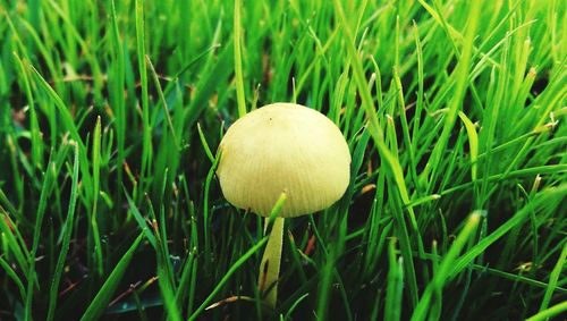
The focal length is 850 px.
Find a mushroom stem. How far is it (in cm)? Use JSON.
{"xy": [271, 263], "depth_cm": 17.0}
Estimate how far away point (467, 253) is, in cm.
15.8
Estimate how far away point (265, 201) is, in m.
0.154
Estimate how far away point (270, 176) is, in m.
0.152
